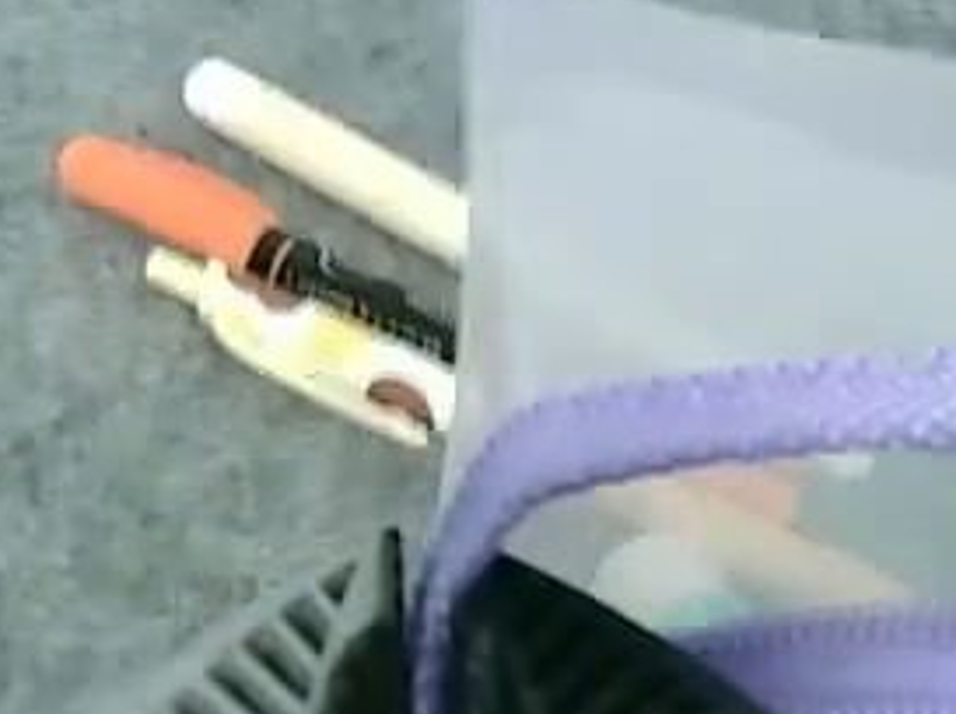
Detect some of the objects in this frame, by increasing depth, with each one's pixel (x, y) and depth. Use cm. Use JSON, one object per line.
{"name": "orange marker", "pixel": [197, 211], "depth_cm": 26.6}
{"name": "cream marker", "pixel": [386, 190], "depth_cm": 27.6}

